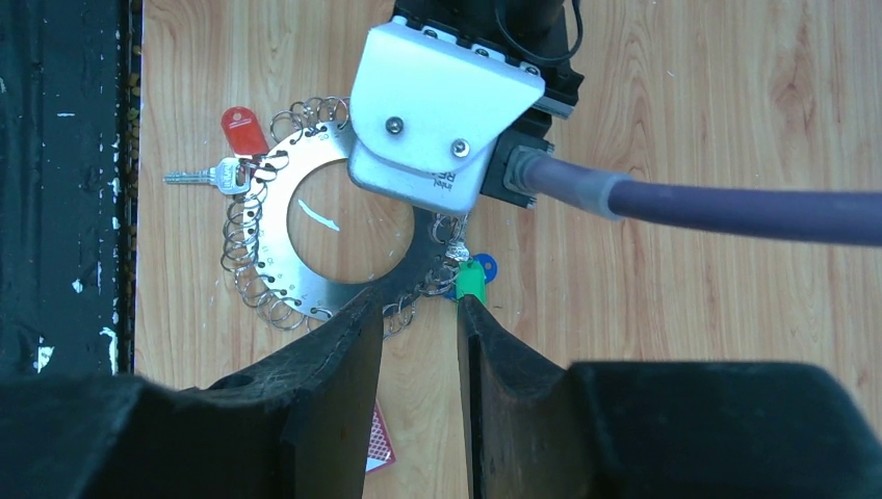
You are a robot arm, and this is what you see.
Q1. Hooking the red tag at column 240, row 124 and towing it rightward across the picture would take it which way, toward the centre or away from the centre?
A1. toward the centre

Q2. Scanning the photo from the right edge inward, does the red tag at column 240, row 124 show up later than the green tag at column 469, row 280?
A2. yes

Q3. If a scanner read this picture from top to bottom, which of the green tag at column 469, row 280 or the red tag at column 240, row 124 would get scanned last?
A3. the green tag

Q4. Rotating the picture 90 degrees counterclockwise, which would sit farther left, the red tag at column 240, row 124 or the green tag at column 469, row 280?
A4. the red tag

